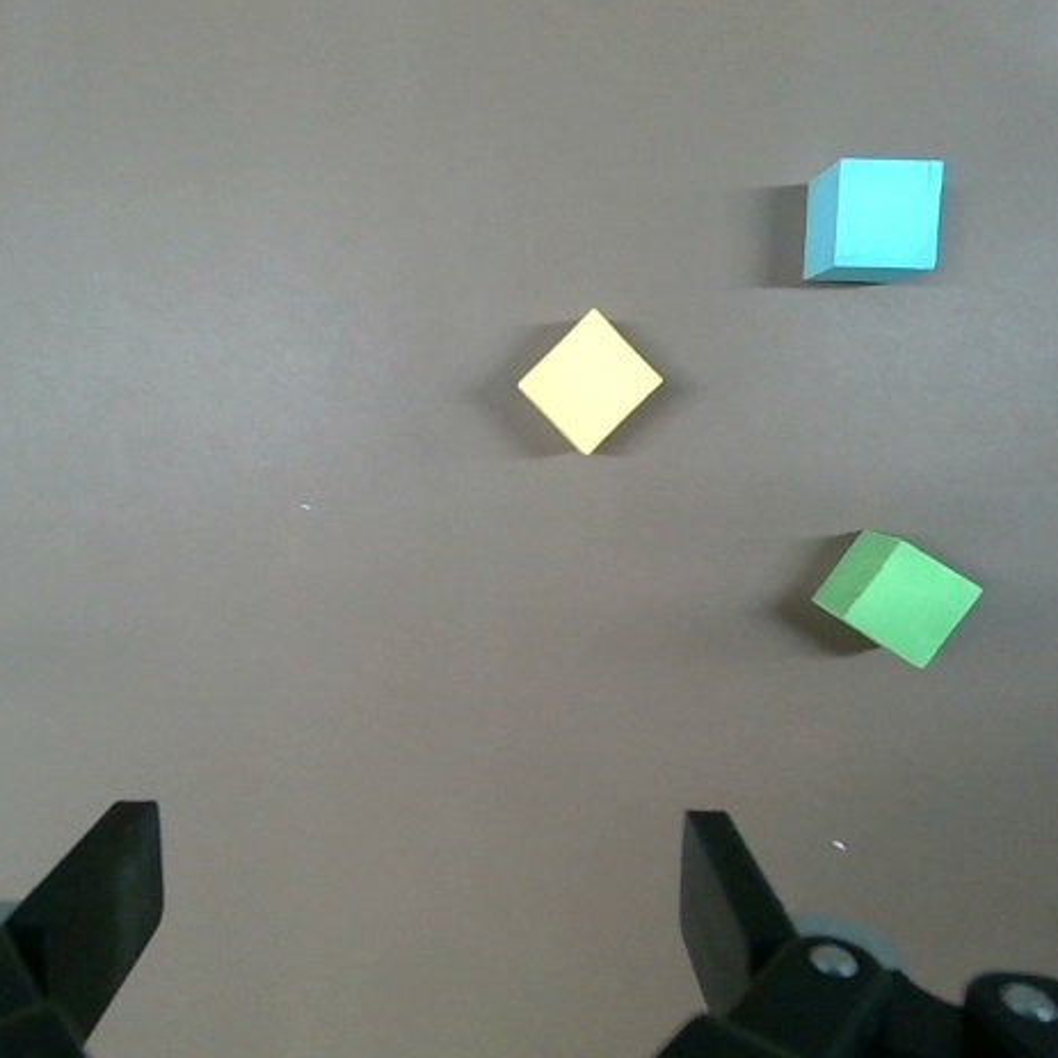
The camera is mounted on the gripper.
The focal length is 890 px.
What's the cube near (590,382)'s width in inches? 2.5 inches.
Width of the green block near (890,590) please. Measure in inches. 3.0 inches.
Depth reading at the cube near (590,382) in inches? 20.8 inches.
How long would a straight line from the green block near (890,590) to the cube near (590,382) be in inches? 8.6 inches.
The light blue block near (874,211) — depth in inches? 20.2 inches.
